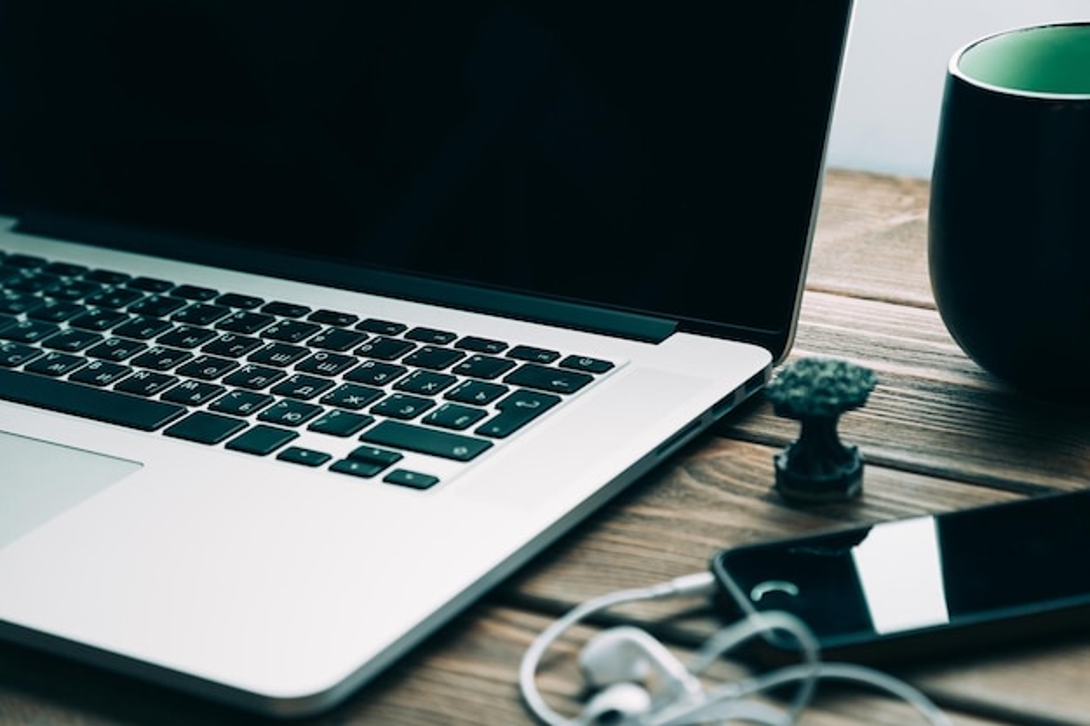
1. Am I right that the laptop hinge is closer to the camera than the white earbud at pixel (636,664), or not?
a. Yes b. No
b. No
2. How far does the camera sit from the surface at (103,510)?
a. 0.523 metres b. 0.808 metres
a. 0.523 metres
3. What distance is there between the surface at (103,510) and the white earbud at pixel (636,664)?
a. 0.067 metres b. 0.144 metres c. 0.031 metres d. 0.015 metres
b. 0.144 metres
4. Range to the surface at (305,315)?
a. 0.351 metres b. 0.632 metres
b. 0.632 metres
